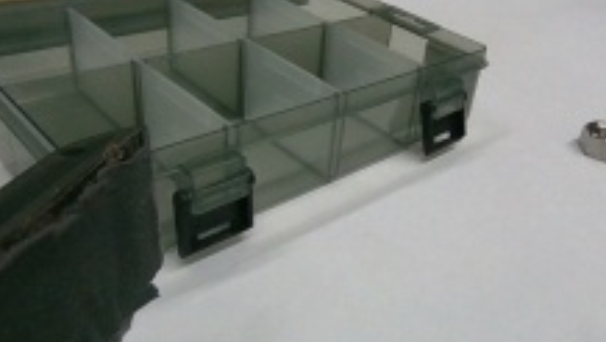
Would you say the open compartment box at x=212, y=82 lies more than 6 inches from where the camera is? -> Yes
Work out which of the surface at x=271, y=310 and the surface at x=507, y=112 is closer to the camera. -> The surface at x=271, y=310
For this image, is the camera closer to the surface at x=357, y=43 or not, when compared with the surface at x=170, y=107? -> No
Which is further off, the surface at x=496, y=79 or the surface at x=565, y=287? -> The surface at x=496, y=79
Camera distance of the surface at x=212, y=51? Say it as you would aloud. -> Ten inches
